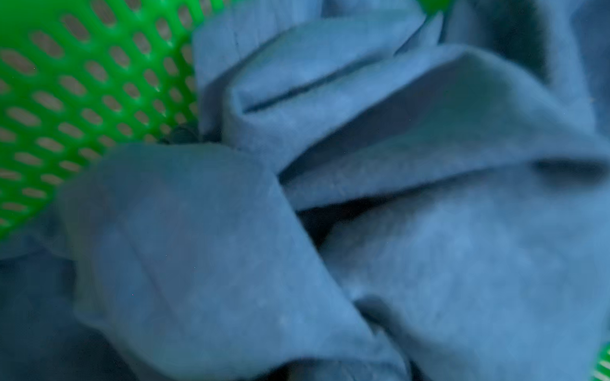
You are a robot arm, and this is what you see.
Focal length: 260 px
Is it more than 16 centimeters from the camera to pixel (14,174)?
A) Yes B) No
B) No
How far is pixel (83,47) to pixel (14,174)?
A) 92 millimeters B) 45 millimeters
B) 45 millimeters
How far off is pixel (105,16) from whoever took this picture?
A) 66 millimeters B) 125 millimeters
A) 66 millimeters
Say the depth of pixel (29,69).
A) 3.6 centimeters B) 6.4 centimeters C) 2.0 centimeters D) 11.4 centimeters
B) 6.4 centimeters
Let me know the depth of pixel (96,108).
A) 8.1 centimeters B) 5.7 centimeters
A) 8.1 centimeters
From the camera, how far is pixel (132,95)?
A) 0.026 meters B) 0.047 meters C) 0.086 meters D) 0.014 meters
C) 0.086 meters
